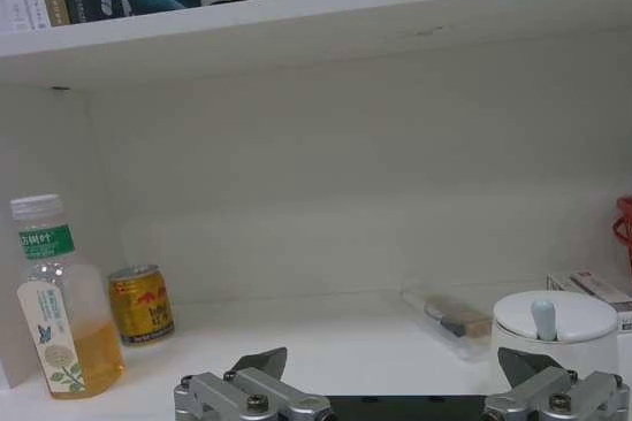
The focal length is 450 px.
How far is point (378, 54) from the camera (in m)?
0.574
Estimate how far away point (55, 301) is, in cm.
42.6
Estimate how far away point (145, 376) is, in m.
0.488
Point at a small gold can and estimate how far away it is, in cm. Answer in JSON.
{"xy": [142, 304], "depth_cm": 55.3}
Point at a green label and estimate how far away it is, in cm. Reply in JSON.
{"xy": [47, 242], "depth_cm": 42.7}
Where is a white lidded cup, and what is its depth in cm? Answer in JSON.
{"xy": [553, 330], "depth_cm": 28.4}
